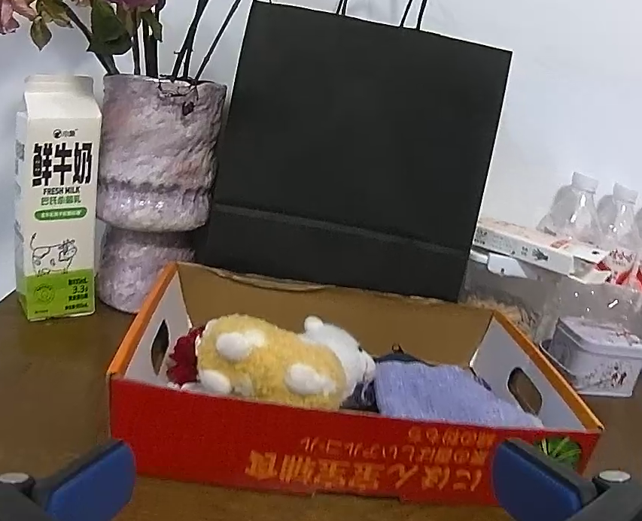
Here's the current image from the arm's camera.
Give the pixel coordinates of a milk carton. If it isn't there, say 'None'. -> (58, 200)
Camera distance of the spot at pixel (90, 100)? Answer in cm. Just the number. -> 48.7
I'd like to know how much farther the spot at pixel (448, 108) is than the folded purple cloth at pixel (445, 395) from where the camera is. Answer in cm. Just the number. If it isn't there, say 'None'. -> 8.7
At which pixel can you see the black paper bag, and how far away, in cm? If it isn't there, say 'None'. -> (354, 150), 51.6 centimeters
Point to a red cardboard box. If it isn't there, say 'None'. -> (317, 452)
